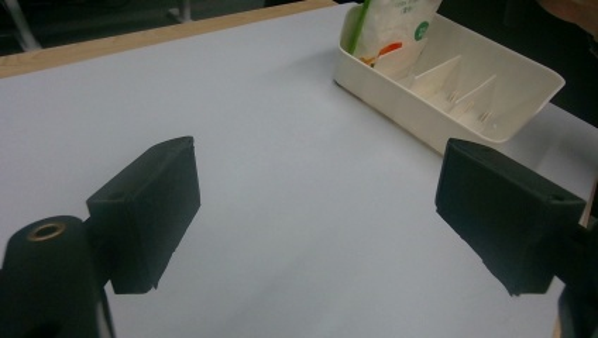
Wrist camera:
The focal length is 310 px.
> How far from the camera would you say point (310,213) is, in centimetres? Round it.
26 centimetres
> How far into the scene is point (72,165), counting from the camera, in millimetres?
249 millimetres
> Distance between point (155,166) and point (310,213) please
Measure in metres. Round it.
0.20 metres
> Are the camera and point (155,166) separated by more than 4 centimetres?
yes
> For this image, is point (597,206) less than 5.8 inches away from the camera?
no
